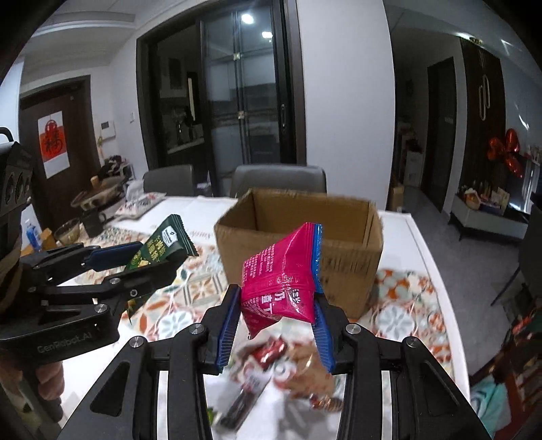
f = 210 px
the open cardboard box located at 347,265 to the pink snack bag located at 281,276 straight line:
16.7 centimeters
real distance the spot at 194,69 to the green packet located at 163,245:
385.4 centimeters
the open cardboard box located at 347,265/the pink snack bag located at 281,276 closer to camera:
the pink snack bag
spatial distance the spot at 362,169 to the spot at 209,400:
141.6 centimeters
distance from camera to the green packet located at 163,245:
13.4 centimeters
